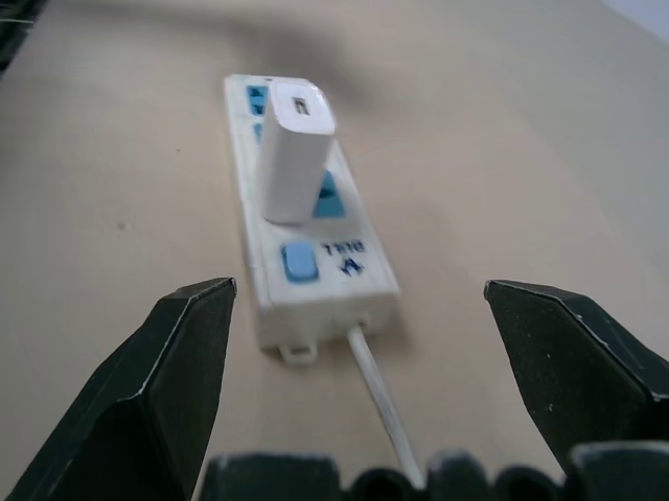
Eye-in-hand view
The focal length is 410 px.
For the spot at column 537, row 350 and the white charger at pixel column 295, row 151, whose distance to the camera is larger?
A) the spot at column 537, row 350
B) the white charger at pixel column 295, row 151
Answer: B) the white charger at pixel column 295, row 151
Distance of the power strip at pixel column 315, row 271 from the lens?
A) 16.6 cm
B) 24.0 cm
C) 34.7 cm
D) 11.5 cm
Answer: A) 16.6 cm
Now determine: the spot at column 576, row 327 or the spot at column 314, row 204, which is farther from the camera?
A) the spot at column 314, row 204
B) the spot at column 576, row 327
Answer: A) the spot at column 314, row 204
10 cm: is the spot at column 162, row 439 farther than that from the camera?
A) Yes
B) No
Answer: B) No
